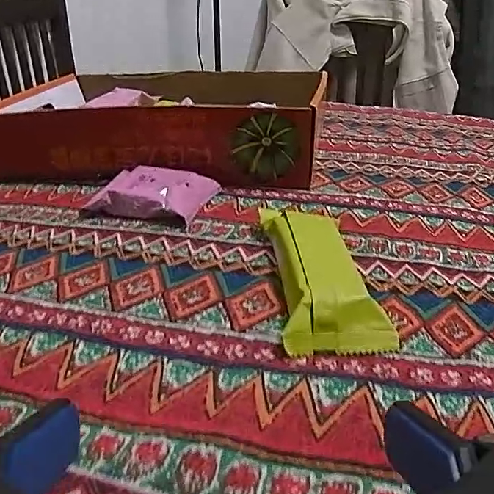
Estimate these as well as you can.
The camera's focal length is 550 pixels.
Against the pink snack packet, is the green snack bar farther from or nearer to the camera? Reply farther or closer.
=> closer
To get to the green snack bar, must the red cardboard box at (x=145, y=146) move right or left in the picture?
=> right
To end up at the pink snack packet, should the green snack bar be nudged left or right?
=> left
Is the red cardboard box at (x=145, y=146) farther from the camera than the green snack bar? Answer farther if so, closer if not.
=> farther
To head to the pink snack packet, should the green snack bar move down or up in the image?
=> up
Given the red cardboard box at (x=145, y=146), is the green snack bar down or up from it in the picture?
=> down
